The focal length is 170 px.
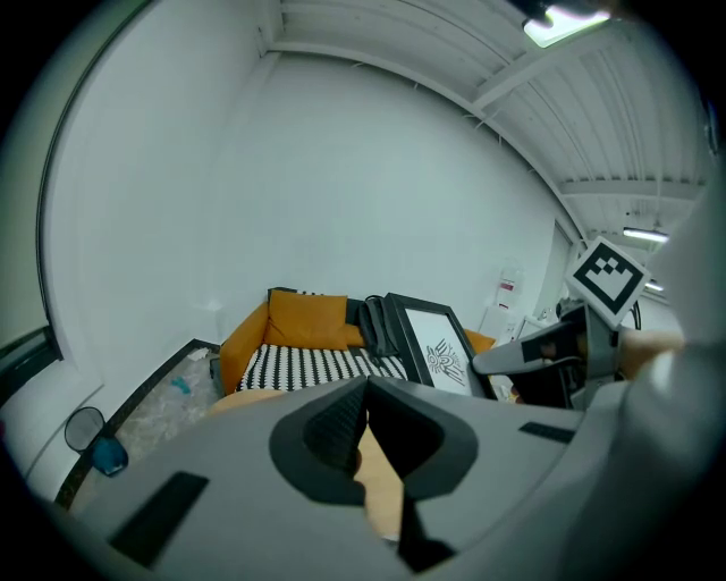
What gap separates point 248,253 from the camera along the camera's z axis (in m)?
1.110

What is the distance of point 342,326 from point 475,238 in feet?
4.996

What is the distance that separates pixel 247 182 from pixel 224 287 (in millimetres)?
815

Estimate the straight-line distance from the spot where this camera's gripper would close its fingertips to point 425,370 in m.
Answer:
0.053

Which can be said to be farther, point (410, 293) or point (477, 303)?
point (477, 303)

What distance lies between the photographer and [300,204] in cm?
111.1

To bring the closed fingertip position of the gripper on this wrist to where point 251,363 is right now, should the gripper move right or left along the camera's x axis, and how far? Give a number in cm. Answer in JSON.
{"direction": "left", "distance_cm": 56.5}

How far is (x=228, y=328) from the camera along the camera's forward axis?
1183 mm

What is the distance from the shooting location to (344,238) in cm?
123.8

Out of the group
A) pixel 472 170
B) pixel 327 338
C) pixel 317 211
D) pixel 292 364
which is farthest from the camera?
pixel 472 170

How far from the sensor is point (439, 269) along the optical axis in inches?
57.91

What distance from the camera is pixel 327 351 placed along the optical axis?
1.033m

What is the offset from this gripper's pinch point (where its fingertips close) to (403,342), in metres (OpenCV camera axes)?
(0.029, -0.008, 0.038)

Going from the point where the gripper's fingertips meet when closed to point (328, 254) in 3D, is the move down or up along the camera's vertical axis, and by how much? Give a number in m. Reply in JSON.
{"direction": "up", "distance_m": 0.329}

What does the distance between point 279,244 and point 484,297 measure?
2.081 meters

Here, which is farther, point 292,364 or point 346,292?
point 346,292

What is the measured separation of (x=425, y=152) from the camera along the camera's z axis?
1187 mm

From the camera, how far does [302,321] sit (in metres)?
1.045

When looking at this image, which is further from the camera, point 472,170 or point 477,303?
point 477,303

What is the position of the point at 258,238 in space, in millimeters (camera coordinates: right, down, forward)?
(-757, -385, 1101)

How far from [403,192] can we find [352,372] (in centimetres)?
135.3

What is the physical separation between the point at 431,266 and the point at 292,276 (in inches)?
45.83

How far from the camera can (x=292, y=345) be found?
0.981m

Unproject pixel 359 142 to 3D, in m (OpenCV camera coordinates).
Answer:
(-0.027, -1.153, 1.071)

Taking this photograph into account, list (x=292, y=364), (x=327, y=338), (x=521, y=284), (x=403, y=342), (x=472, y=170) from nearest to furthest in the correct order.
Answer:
(x=403, y=342) → (x=292, y=364) → (x=327, y=338) → (x=472, y=170) → (x=521, y=284)

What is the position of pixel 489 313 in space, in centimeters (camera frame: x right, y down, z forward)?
(144.2, 25.0, 167.7)

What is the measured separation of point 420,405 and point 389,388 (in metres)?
0.023
